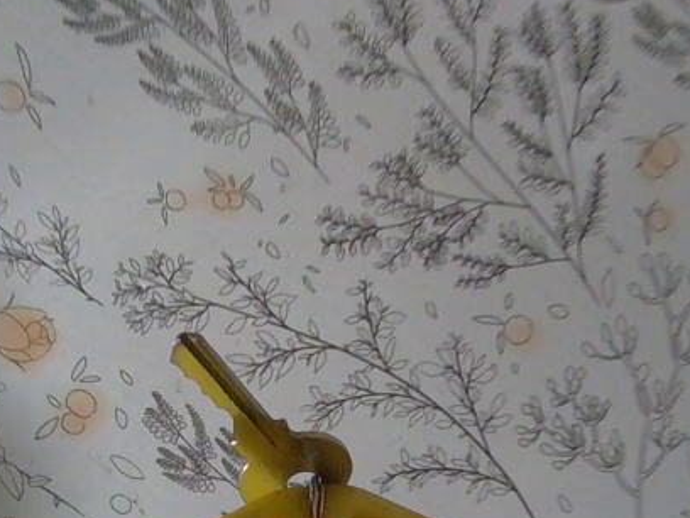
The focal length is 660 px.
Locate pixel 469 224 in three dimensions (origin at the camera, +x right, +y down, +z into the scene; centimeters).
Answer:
(3.6, -1.0, 19.8)

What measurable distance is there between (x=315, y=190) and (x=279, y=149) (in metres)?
0.01

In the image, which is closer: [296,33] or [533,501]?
[296,33]

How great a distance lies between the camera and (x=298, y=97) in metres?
0.19

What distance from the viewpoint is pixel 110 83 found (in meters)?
0.18

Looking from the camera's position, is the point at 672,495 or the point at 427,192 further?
the point at 672,495

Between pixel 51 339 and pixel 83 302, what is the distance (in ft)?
0.05

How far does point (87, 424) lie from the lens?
18.5cm

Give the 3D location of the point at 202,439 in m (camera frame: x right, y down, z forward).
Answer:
(-0.042, 0.053, 0.191)

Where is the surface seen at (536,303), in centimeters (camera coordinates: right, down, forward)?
(5.8, 1.4, 20.4)

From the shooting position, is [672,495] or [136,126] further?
[672,495]

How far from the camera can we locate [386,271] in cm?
19.5

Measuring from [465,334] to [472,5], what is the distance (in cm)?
9.5

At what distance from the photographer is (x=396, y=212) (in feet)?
0.64

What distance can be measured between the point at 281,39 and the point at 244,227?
0.175 feet

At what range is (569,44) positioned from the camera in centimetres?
19.8

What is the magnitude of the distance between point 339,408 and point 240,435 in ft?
0.37

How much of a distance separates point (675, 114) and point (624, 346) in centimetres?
7.2

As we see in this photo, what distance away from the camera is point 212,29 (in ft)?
0.59

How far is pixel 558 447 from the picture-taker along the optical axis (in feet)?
0.69

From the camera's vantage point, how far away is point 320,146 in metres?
0.19
